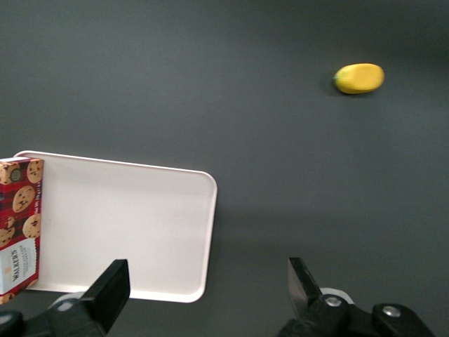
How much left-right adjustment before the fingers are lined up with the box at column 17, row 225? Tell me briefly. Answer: Estimate: 337 mm left.
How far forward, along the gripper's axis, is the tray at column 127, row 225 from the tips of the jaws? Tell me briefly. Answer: About 341 mm along the axis.
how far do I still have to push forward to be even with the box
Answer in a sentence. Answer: That'd be 283 mm.
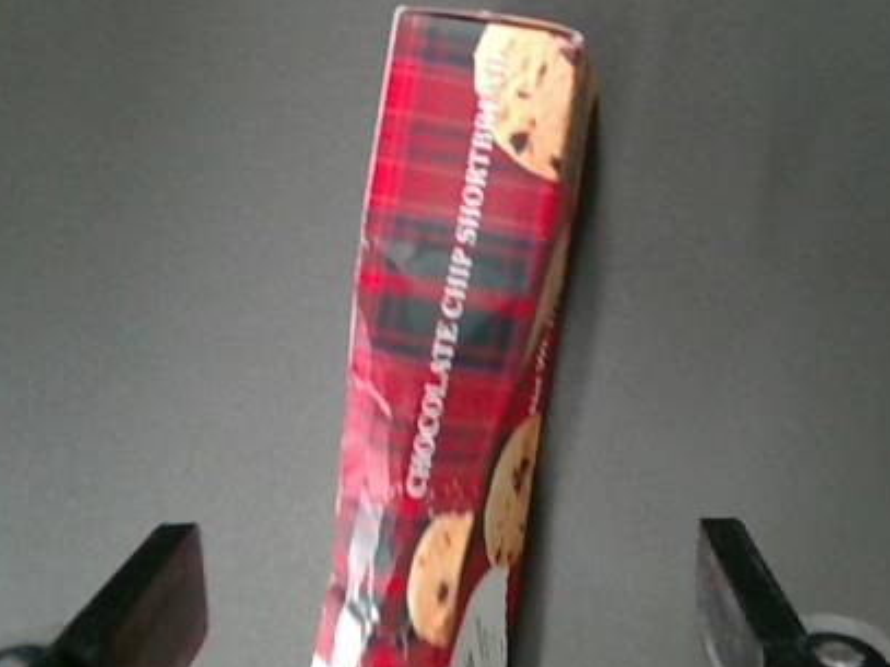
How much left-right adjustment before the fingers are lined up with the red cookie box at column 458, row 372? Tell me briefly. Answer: Estimate: 2 mm right.
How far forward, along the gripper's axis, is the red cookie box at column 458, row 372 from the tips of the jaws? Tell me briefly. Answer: About 19 mm along the axis.
